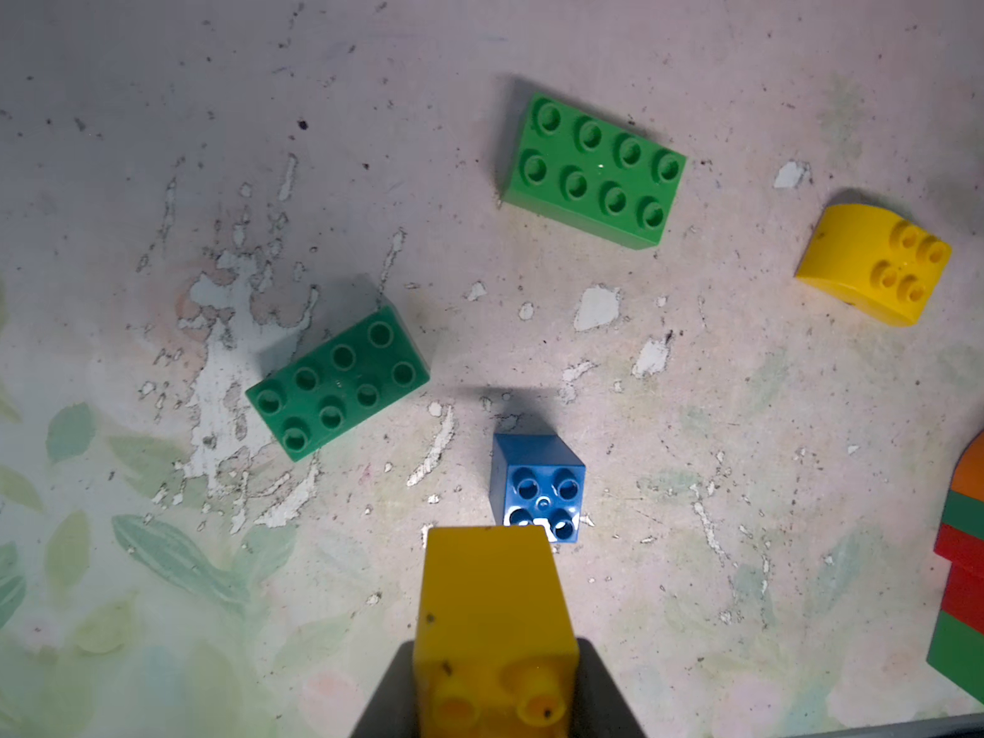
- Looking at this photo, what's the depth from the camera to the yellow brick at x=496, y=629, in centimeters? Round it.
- 8 centimeters, roughly.
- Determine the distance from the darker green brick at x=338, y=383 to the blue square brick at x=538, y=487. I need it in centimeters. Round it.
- It's about 9 centimeters.
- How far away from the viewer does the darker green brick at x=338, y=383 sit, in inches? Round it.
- 6 inches or so.
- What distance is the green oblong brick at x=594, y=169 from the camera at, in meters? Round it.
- That's 0.16 meters.
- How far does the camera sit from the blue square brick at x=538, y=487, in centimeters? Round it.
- It's 16 centimeters away.
